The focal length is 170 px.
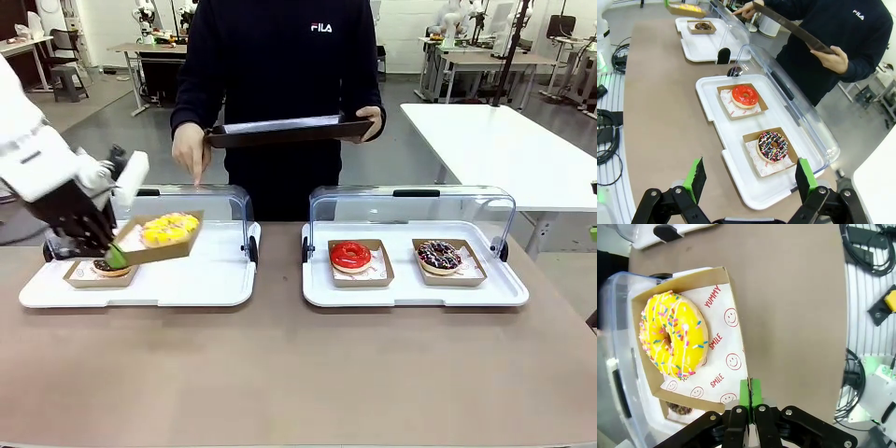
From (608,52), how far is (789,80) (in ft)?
2.923

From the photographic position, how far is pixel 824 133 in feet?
1.171

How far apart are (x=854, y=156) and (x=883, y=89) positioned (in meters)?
3.206

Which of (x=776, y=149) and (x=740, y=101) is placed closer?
(x=776, y=149)

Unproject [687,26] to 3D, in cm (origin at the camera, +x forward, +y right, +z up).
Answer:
(80.6, -33.0, 49.4)

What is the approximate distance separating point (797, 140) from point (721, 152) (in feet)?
0.860

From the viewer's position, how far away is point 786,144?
48.9 centimetres

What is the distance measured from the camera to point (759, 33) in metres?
3.276

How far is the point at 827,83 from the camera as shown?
708mm

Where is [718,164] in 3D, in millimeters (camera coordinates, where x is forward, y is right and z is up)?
(434, -74, -127)

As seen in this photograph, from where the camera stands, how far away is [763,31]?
3301mm

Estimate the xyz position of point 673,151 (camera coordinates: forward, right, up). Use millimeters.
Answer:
(413, -193, -92)

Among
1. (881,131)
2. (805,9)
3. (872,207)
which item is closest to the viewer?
(872,207)

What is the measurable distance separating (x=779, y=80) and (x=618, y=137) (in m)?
0.582

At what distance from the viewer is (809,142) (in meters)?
0.552

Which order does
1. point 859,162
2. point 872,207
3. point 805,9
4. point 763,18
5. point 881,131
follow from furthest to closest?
point 763,18
point 881,131
point 859,162
point 805,9
point 872,207

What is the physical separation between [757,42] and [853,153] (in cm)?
246.1

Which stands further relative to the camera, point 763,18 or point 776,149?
point 763,18

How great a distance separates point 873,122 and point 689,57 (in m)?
3.497

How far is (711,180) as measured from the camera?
0.400 m

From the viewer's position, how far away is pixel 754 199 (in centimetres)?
39.2

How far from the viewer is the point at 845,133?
2199 millimetres

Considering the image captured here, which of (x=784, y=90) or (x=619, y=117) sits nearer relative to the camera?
(x=784, y=90)
